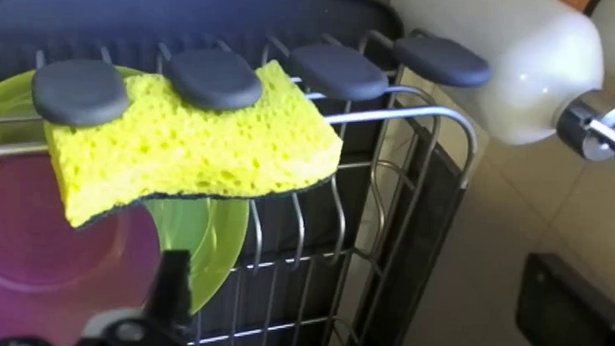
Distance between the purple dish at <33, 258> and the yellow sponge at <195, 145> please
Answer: approximately 16.3 cm
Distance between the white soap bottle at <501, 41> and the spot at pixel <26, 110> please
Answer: approximately 24.3 cm
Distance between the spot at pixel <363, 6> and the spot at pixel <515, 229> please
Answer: approximately 24.0 cm
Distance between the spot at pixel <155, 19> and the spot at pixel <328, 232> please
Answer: approximately 21.2 cm
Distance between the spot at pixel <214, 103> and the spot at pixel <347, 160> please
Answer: approximately 19.1 cm
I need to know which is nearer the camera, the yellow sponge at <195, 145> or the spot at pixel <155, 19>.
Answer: the yellow sponge at <195, 145>
